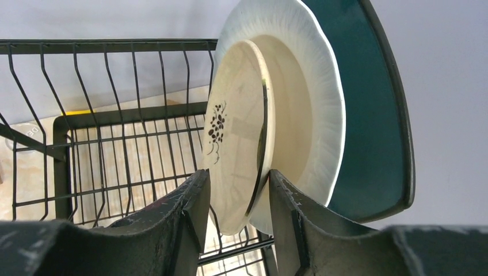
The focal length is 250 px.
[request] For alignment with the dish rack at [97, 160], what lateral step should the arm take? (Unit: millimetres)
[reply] Close to 237 mm left.
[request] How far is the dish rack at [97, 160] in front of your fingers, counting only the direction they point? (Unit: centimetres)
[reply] Around 15.6 cm to go.
